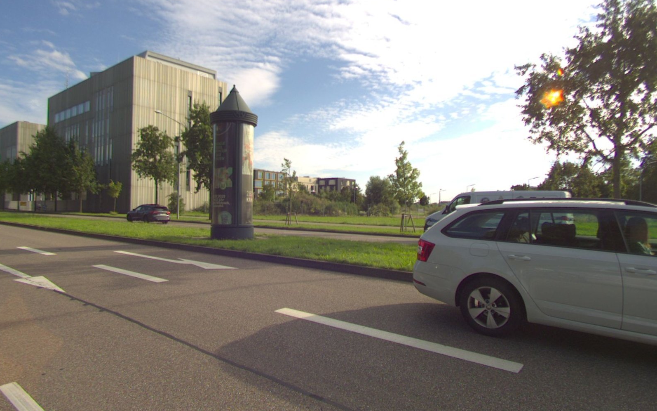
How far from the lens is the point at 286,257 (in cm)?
965

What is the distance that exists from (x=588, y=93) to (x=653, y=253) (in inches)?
634

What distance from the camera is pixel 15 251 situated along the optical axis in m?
11.9

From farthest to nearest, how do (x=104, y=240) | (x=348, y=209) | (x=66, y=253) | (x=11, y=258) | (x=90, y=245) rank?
(x=348, y=209) > (x=104, y=240) > (x=90, y=245) > (x=66, y=253) > (x=11, y=258)

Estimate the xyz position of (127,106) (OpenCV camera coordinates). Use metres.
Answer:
(-30.95, -14.77, 60.88)

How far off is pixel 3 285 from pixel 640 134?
22.5m

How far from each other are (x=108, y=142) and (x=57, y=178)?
36.0 feet

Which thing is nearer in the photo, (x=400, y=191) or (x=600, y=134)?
(x=600, y=134)

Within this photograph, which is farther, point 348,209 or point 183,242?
point 348,209

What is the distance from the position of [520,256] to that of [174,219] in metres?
28.9

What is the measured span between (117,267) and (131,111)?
195 ft

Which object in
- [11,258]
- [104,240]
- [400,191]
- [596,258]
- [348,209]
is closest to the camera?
[596,258]

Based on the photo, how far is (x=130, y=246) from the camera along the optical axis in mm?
13146

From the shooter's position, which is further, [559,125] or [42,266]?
[559,125]

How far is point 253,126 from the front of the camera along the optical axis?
14255 mm

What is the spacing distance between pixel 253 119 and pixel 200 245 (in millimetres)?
4790

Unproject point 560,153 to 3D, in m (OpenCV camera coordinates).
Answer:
(12.23, -2.69, 22.69)

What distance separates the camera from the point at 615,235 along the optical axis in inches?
160

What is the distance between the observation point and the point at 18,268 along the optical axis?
28.5 ft

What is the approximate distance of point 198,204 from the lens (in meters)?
69.5

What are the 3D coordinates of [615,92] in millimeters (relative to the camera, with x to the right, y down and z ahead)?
(12236, -4736, 18502)

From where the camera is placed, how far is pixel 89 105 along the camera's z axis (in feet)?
229

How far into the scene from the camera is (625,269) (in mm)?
3899
